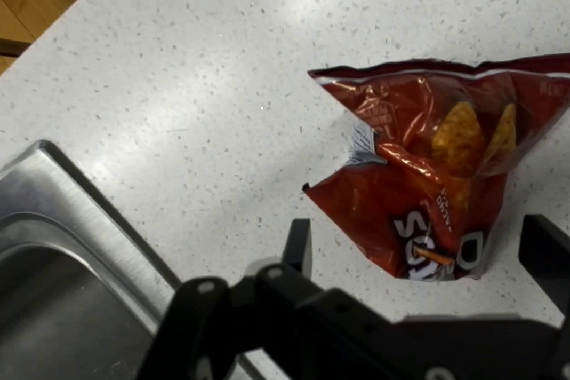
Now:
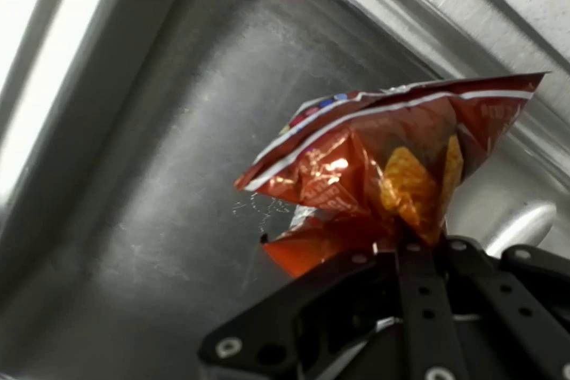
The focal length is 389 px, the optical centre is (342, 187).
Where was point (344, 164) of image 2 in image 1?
moved
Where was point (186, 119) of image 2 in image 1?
[79, 293]
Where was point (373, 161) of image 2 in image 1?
moved
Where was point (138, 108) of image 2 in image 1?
[45, 275]
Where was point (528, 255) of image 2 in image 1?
on the gripper
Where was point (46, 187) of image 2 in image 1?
out of view
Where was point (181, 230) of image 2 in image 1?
[48, 367]
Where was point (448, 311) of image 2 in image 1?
on the gripper
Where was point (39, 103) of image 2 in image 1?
out of view
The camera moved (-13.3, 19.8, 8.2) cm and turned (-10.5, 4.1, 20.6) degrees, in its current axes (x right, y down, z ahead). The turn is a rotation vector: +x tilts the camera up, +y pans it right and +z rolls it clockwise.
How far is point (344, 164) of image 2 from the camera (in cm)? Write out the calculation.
In image 1: it moved, so can't triangulate
Depth: about 13.1 cm
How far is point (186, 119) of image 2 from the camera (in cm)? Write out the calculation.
In image 1: (79, 293)
Lens distortion: small
With the camera's turn undone = (79, 293) rotated by (10.5, -4.1, -20.6) degrees = (95, 313)
Shift in y = 313 - 119 = 194 px
Pixels from centre = 313 - 187 = 126 px
Depth = (focal length * move down - pixels from centre * move ahead) / shift = (389 * 19.8 - 126 * 8.2) / 194 = (7702.2 - 1033.2) / 194 = 6669 / 194 = 34.4 cm
